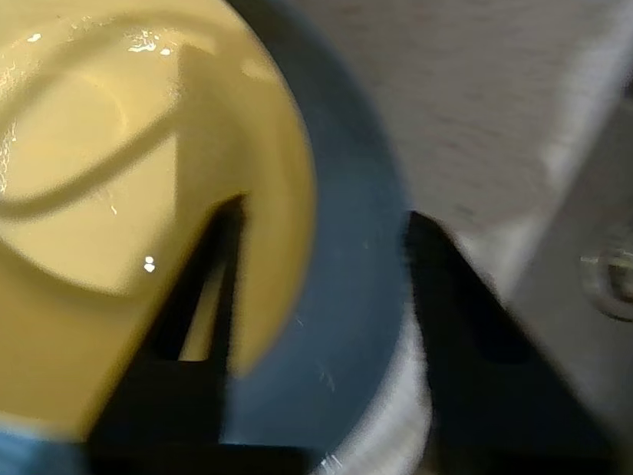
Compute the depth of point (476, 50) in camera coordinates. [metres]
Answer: The estimated depth of point (476, 50) from the camera is 0.175 metres.
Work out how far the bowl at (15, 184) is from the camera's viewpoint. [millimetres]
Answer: Looking through the camera, the bowl at (15, 184) is about 168 millimetres away.
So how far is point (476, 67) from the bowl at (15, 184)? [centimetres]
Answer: Taking depth into account, point (476, 67) and the bowl at (15, 184) are 16.4 centimetres apart.
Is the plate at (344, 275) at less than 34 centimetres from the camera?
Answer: yep
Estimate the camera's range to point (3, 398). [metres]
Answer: In camera coordinates, point (3, 398) has a depth of 0.160 metres.
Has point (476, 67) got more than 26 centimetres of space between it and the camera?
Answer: nope
